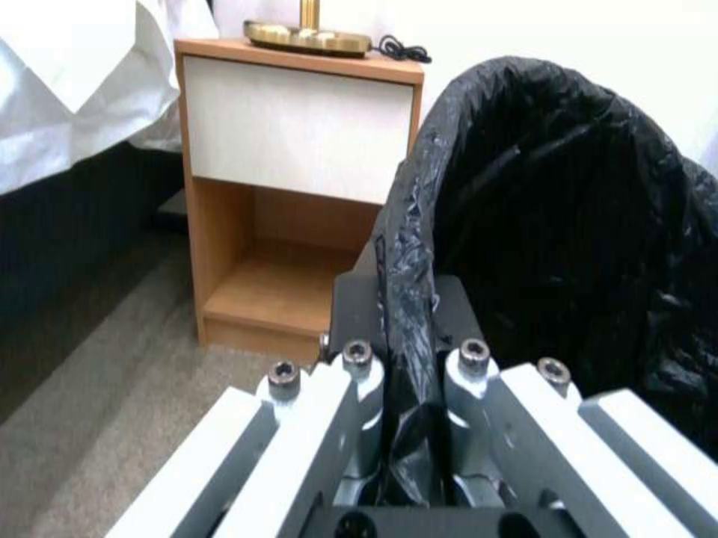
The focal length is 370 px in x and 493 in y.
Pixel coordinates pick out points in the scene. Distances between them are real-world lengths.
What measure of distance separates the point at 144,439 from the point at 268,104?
1.471 feet

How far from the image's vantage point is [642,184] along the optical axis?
18.8cm

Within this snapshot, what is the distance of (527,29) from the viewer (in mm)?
863

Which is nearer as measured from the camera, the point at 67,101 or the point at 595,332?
the point at 595,332

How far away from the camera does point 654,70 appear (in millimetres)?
861

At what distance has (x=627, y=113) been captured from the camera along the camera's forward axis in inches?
7.14

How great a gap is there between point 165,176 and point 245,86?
27.0 cm

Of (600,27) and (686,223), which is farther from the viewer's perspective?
(600,27)

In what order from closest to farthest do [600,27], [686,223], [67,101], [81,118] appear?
[686,223] → [67,101] → [81,118] → [600,27]

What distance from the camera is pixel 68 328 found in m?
0.74

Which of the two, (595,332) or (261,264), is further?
(261,264)

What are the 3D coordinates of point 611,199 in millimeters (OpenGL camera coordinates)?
(137, 28, -195)

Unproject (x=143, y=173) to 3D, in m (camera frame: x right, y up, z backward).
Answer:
(-0.392, 0.129, -0.659)

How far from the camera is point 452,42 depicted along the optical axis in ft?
2.91

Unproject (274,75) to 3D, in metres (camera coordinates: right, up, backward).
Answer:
(-0.130, 0.225, -0.563)

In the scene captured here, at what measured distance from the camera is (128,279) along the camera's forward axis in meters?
0.89

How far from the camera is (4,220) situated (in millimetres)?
422

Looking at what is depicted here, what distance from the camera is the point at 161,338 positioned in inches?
29.60

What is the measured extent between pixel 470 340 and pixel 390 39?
2.938 feet

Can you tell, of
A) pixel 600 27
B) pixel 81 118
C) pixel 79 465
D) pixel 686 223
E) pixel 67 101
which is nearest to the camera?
pixel 686 223

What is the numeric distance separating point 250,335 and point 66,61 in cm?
46.7

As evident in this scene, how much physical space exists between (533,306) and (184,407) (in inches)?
23.93

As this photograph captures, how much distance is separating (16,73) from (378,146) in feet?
1.42
